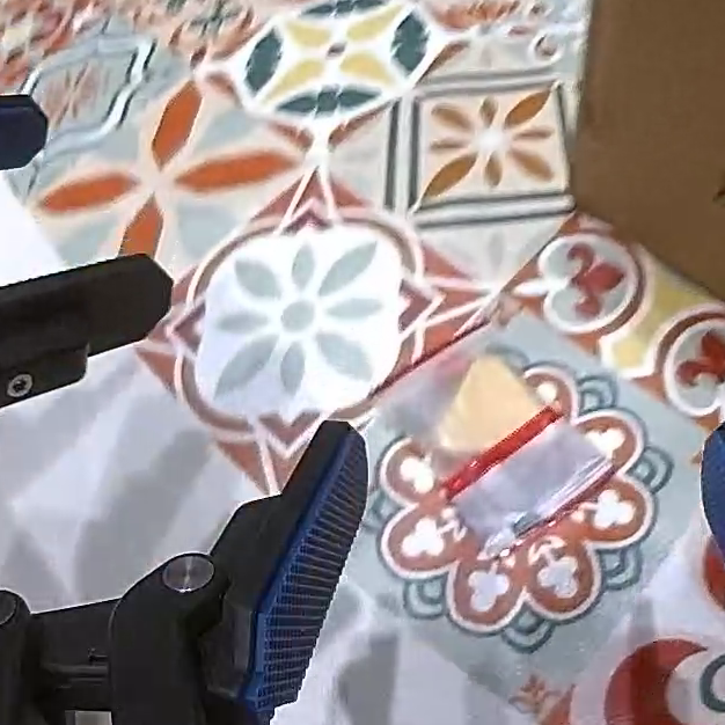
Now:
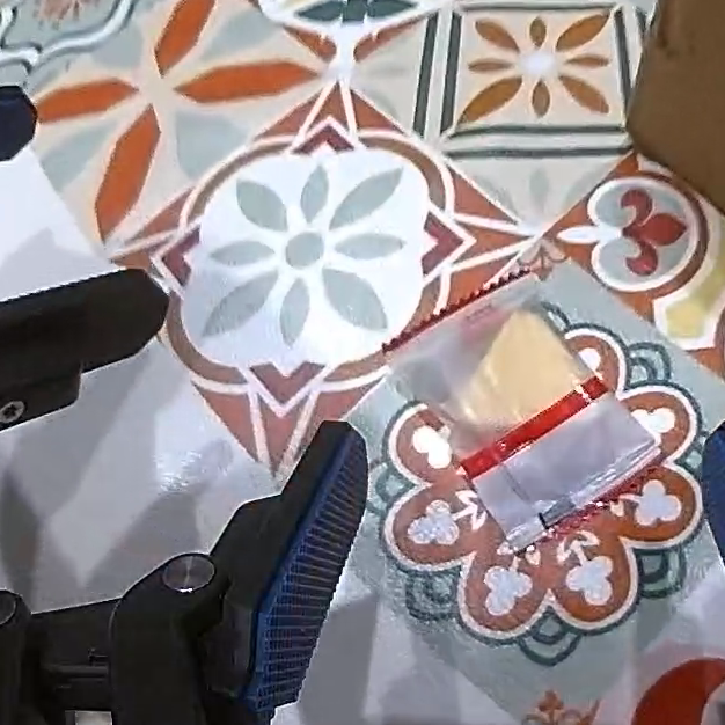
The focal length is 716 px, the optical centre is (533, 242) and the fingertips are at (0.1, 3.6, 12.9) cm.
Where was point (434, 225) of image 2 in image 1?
[407, 288]
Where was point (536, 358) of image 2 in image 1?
[500, 393]
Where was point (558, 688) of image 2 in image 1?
[539, 672]
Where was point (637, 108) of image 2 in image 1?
[576, 173]
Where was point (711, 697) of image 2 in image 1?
[674, 673]
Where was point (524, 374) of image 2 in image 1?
[490, 407]
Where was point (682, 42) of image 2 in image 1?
[604, 118]
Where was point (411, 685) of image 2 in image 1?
[410, 676]
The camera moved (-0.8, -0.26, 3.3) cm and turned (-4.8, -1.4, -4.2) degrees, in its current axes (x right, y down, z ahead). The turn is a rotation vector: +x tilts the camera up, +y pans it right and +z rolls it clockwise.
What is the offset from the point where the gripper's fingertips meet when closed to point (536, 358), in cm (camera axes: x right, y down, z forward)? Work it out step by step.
In image 1: (500, 393)
Lens distortion: small
Corrected for the turn = (500, 393) rotated by (4.8, 1.4, 4.2) degrees = (509, 329)
Shift in y = 329 - 358 = -29 px
Pixels from centre = 329 - 242 = 87 px
Depth = (focal length * move down - pixels from centre * move ahead) / shift = (716 * (-0.26) - 87 * 3.3) / (-29) = (-186.16 - 287.1) / (-29) = -473.26 / (-29) = 16.3 cm
Right of the camera = (x - centre x) * depth / focal length = (536 - 533) * 16.3 / 716 = 0.1 cm
Down from the camera = (y - centre y) * depth / focal length = (358 - 242) * 16.3 / 716 = 2.6 cm
From the fingertips = (right, down, depth) - fingertips = (0.1, 2.6, 16.3) - (0.1, 3.6, 12.9) = (0.0, -1.0, 3.4) cm
If I closed now, would that point be between the fingertips? no
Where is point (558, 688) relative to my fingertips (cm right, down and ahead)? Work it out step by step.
In image 1: (539, 672)
Lens distortion: large, but it has little effect on this depth
Corrected for the turn = (539, 672) rotated by (4.8, 1.4, 4.2) degrees = (528, 594)
Shift in y = 594 - 688 = -94 px
Pixels from centre = 594 - 242 = 352 px
Depth = (focal length * move down - pixels from centre * move ahead) / shift = (716 * (-0.26) - 352 * 3.3) / (-94) = (-186.16 - 1161.6) / (-94) = -1347.76 / (-94) = 14.3 cm
Right of the camera ≈ 0.6 cm
Down from the camera ≈ 10.3 cm
From the fingertips = (right, down, depth) - fingertips = (0.6, 10.3, 14.3) - (0.1, 3.6, 12.9) = (0.5, 6.7, 1.4) cm
If I closed now, would that point be between the fingertips? no
